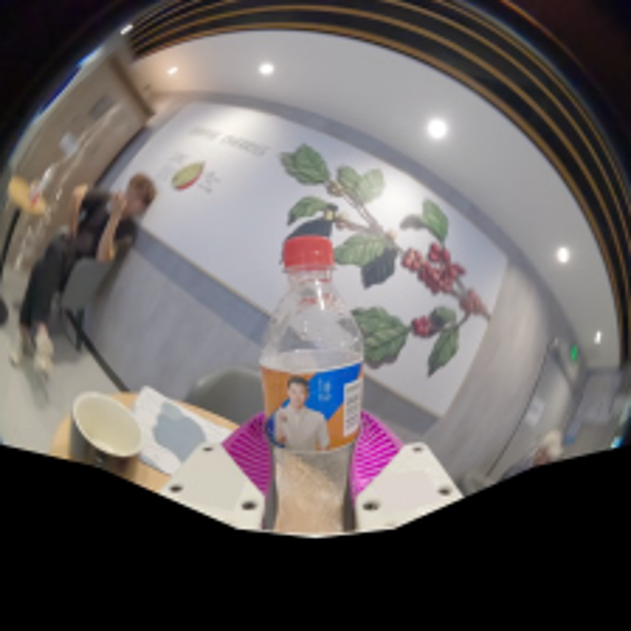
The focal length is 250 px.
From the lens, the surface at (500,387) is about 129 cm away.
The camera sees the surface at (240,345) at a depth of 124 cm.
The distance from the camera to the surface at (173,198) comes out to 126 cm.
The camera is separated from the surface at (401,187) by 132 cm.
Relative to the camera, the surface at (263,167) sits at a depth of 129 cm.
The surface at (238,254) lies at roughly 124 cm from the camera.
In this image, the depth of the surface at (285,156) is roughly 130 cm.
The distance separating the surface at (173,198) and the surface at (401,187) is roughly 145 cm.
